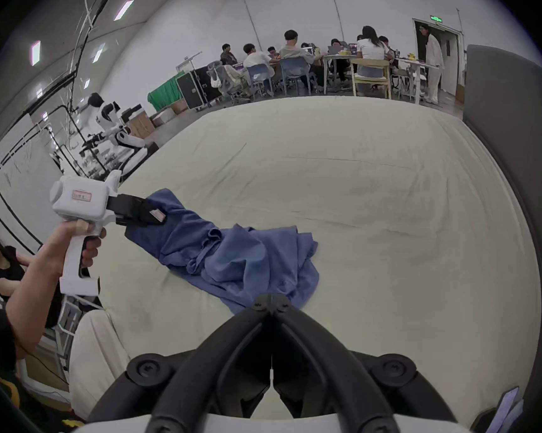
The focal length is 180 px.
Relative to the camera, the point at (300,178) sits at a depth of 46 centimeters.
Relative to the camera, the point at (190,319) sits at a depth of 28 centimeters.
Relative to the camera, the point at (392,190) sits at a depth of 35 centimeters.
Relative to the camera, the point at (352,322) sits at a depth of 22 centimeters.
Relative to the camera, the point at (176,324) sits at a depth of 28 centimeters.
